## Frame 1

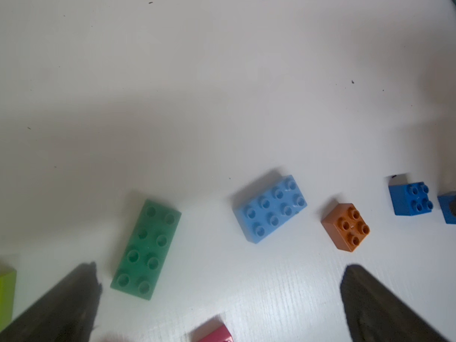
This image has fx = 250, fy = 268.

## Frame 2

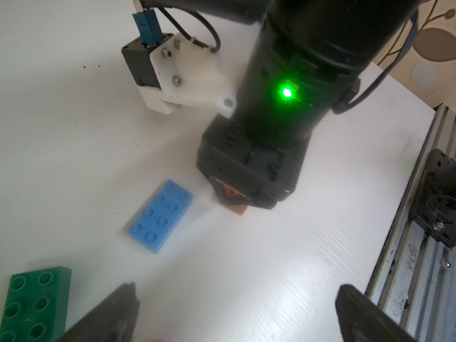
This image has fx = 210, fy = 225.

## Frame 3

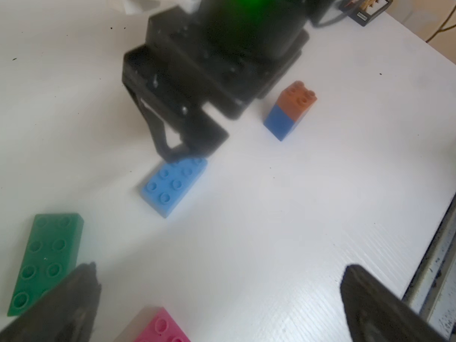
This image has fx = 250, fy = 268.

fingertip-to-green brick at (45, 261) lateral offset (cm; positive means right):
-12.6
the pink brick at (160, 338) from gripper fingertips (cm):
12.3
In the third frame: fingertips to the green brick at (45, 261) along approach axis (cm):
6.0
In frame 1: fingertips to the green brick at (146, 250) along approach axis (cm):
7.2
